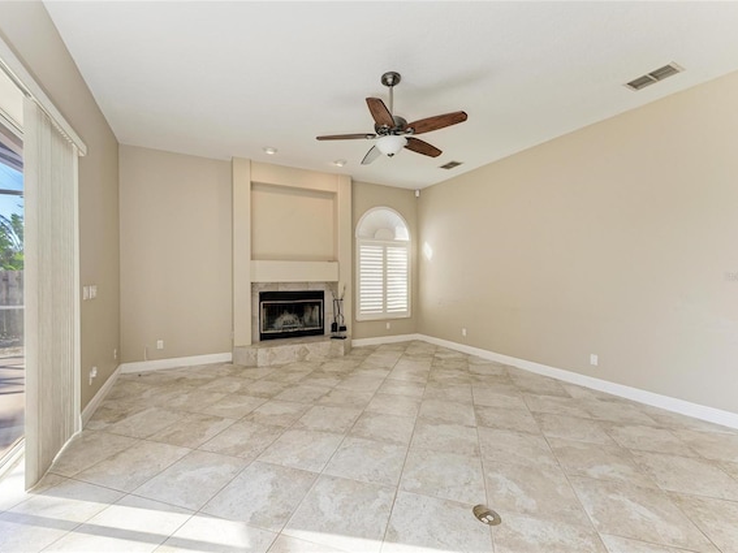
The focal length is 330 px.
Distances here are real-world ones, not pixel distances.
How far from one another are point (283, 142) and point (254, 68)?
5.22ft

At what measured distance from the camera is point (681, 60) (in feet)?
9.65

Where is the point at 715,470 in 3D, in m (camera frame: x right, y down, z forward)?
(2.46, 1.38, 2.47)

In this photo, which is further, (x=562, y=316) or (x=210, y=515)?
(x=562, y=316)

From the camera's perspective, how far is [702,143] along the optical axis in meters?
3.34

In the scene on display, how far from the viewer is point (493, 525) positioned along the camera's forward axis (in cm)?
186

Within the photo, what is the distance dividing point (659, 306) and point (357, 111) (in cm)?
385

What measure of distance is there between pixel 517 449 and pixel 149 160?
5627 mm

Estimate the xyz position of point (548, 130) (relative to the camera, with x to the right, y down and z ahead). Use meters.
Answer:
(2.27, -1.85, 4.30)

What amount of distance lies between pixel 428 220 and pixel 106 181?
17.2 feet

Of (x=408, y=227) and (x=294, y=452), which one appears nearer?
(x=294, y=452)

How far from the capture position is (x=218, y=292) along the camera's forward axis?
16.7 feet

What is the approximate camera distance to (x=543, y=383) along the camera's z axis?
4.35 meters

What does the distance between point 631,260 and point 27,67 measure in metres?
5.53

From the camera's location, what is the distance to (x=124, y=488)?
2051 mm

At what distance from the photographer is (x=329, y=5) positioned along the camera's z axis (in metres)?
2.23

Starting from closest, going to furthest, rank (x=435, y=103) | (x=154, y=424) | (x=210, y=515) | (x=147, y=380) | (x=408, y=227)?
(x=210, y=515) → (x=154, y=424) → (x=435, y=103) → (x=147, y=380) → (x=408, y=227)

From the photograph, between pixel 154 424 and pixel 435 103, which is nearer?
pixel 154 424

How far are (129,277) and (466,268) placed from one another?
530 cm

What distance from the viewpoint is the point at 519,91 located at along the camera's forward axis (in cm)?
335

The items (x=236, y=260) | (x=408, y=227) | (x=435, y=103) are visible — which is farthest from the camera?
(x=408, y=227)

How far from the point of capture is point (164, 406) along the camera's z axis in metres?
3.36

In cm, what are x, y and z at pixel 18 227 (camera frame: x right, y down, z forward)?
(-266, -37, 237)
